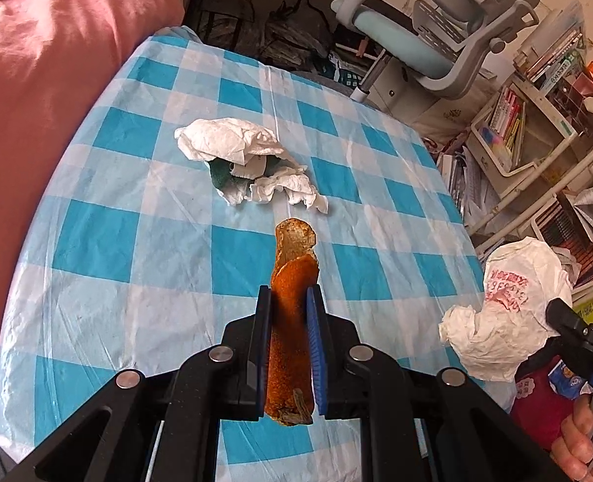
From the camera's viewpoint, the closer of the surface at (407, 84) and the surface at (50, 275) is the surface at (50, 275).
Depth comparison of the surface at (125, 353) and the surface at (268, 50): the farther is the surface at (268, 50).
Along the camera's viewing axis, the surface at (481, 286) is 35 centimetres out.
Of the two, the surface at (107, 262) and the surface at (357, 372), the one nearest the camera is the surface at (357, 372).
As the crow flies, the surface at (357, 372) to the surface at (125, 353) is 14 centimetres.
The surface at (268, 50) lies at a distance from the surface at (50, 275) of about 139 centimetres.
